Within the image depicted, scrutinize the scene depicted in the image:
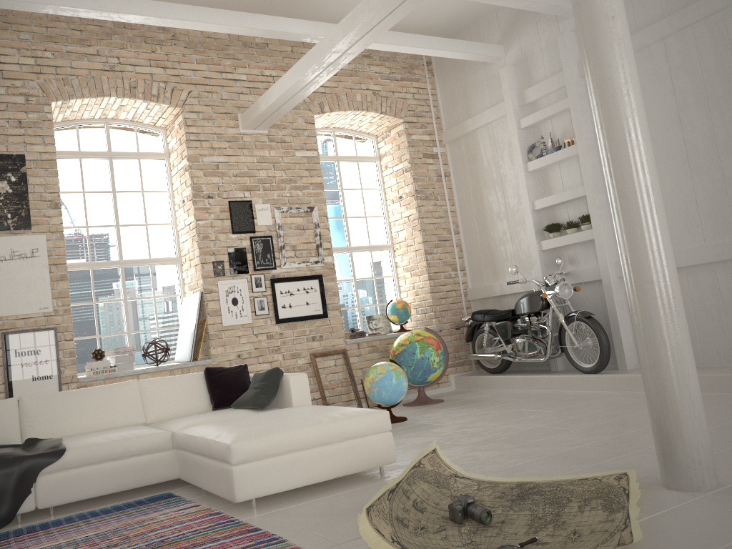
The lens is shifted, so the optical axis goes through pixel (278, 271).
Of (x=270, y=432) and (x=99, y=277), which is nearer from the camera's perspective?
(x=270, y=432)

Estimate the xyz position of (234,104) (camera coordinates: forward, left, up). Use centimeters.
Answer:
(764, 52, 201)

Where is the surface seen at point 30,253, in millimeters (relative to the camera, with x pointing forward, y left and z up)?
(6329, 2461, 177)

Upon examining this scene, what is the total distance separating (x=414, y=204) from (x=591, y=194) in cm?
236

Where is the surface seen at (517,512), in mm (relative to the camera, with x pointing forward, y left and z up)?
(3047, -1146, -1152)

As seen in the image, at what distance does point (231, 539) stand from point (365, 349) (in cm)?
491

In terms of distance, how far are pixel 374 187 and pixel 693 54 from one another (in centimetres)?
418

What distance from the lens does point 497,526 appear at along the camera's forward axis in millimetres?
2888

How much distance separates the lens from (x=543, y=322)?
7379mm

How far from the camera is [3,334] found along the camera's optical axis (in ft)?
20.1

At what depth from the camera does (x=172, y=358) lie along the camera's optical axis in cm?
754

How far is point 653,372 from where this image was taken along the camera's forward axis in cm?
313

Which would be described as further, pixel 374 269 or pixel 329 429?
pixel 374 269

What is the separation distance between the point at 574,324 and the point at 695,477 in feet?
13.0

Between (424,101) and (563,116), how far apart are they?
2.15 metres

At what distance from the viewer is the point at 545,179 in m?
7.62

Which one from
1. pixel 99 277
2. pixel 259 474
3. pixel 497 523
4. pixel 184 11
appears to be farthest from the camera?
pixel 99 277

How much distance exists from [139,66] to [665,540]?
258 inches

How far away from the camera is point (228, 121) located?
7569 millimetres

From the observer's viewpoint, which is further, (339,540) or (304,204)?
(304,204)

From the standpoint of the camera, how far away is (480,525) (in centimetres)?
292

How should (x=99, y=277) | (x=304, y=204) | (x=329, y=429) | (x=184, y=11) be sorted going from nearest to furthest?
(x=329, y=429), (x=184, y=11), (x=99, y=277), (x=304, y=204)

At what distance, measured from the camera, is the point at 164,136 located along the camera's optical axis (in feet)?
25.9
